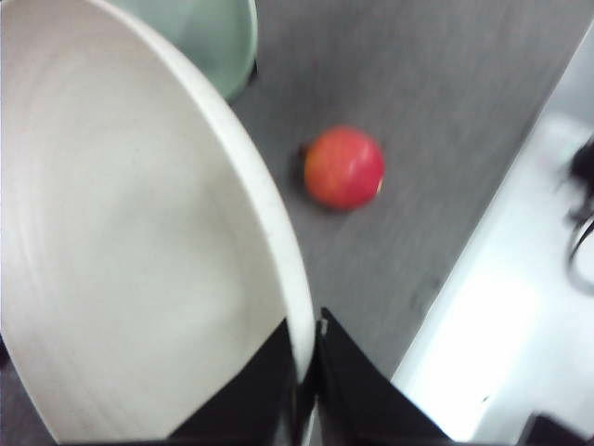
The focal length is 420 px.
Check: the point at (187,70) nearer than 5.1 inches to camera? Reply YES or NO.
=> YES.
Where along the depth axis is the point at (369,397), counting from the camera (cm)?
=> 8.1 centimeters.
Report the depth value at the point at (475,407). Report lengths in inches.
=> 15.4 inches.
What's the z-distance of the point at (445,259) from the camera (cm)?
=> 43.6 centimeters.
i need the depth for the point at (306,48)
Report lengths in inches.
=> 20.3 inches.
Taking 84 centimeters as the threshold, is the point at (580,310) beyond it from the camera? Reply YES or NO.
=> NO.
